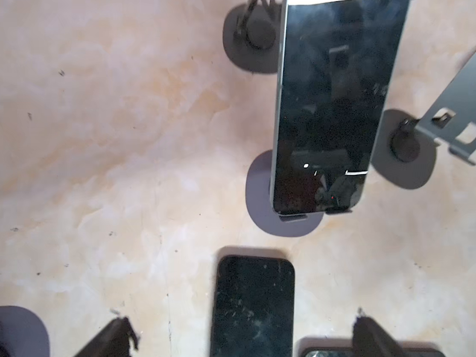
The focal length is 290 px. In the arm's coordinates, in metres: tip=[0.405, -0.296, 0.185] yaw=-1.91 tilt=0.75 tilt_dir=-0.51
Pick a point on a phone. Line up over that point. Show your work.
Phone: at (336, 95)
Spot straight below the gripper: (208, 287)
Error right in the image ≈ 0.069 m
Error up in the image ≈ 0.112 m
Image right, in the arm's axes = (cos(yaw), sin(yaw)) = (cos(-1.91), sin(-1.91)) = (-0.333, -0.943)
Image up, in the arm's axes = (-sin(yaw), cos(yaw)) = (0.943, -0.333)
Move = error right × image right + error up × image up = 0.069 × (-0.333, -0.943) + 0.112 × (0.943, -0.333) = (0.083, -0.102) m
New position = tip + move = (0.405, -0.296) + (0.083, -0.102) = (0.488, -0.398) m
Length of the move = √(0.083² + (-0.102)²) = 0.132 m
Lined up to begin with (within 0.02 m)? 0.132 ≥ 0.02, so no
